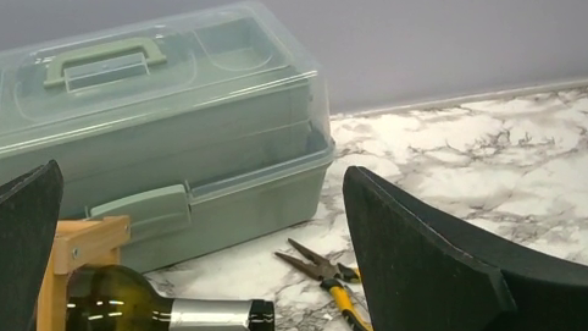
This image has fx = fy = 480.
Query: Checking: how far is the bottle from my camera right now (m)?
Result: 0.308
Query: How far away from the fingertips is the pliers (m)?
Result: 0.404
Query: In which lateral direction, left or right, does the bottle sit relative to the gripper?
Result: left
